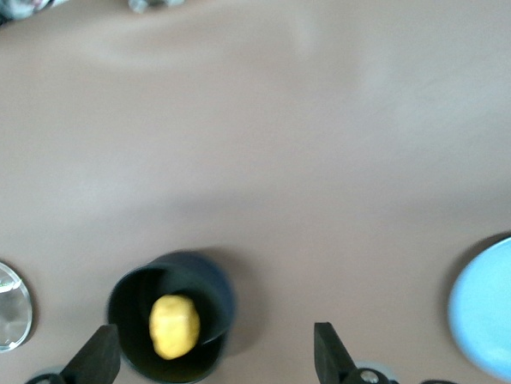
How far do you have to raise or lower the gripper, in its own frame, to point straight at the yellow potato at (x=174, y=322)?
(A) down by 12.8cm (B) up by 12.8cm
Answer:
A
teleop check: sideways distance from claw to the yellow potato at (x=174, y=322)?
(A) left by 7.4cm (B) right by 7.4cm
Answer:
A
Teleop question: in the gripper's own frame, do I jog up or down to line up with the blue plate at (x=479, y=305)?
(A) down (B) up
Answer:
A
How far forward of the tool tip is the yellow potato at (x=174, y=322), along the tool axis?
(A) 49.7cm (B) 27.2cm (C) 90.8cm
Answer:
B
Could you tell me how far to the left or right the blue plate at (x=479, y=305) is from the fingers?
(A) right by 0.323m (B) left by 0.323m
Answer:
A
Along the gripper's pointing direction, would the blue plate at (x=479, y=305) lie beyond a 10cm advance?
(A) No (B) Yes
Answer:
B
